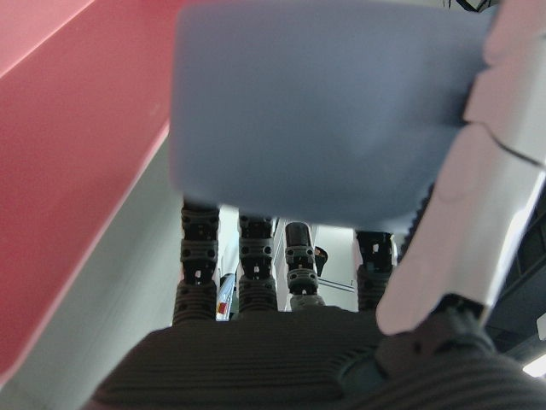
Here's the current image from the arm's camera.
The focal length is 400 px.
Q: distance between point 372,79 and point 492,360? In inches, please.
About 3.0 inches
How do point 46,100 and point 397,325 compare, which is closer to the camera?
Point 397,325
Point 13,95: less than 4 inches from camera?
Nope
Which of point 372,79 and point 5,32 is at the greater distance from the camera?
Point 5,32
